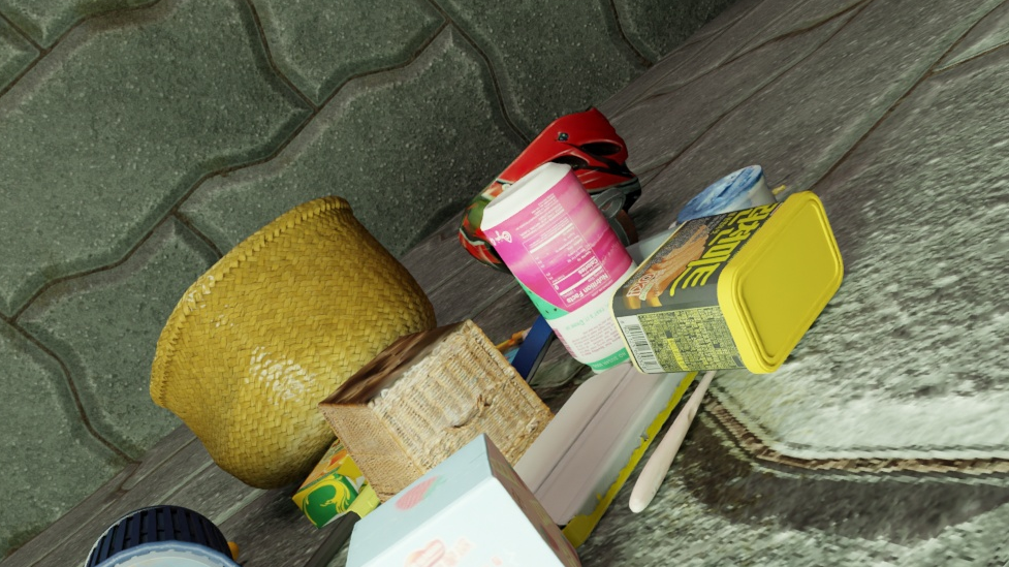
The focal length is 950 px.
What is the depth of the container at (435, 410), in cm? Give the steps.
Opposite edges: (365, 478), (509, 362)
Actual span ≈ 15.3 cm
Span in the image = √((509 − 365)² + (478 − 362)²) = 185 px
Distance = focal length × actual span ÷ span in the image = 950 × 15.3 ÷ 185 = 78.6 cm
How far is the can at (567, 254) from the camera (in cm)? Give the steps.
Opposite edges: (505, 189), (628, 361)
Actual span ≈ 17.6 cm
Span in the image = √((628 − 505)² + (361 − 189)²) = 211 px
Distance = focal length × actual span ÷ span in the image = 950 × 17.6 ÷ 211 = 79.2 cm
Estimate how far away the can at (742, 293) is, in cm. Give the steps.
Opposite edges: (622, 284), (840, 284)
Actual span ≈ 14.6 cm
Span in the image = 840 − 622 = 218 px
Distance = focal length × actual span ÷ span in the image = 950 × 14.6 ÷ 218 = 63.6 cm
